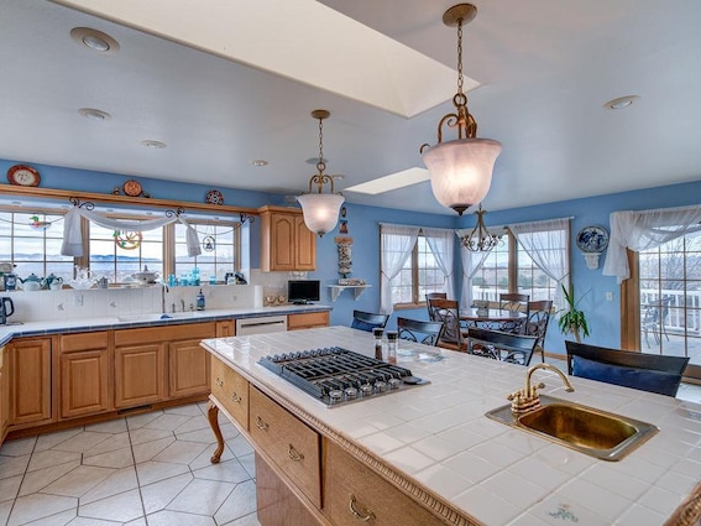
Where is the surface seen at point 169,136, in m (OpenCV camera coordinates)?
(-1.38, -0.96, 2.76)

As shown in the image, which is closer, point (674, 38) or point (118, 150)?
point (674, 38)

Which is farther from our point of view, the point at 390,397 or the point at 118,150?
the point at 118,150

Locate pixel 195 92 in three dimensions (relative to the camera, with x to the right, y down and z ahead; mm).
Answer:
(-892, -981, 2082)

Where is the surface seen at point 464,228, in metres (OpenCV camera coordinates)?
(2.12, -0.65, 7.03)

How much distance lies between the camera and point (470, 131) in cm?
155

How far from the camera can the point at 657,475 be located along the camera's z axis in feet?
2.97

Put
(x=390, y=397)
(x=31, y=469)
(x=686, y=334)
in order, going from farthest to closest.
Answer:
1. (x=686, y=334)
2. (x=31, y=469)
3. (x=390, y=397)

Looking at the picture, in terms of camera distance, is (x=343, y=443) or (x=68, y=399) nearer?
(x=343, y=443)

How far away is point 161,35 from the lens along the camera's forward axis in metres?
1.56

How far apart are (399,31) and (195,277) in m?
3.55

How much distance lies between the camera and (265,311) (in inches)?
163

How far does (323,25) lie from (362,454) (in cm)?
215

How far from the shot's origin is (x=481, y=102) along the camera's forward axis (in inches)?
90.4

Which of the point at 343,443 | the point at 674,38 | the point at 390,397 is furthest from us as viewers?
the point at 674,38

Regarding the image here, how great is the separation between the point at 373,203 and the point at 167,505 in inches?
179

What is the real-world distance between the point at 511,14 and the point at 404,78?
917 millimetres

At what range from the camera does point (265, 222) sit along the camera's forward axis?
449 cm

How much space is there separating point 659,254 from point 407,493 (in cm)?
551

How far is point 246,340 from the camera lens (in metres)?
2.52

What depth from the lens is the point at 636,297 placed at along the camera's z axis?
4992 millimetres

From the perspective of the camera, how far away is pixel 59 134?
2.65 m

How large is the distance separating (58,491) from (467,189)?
2.96m
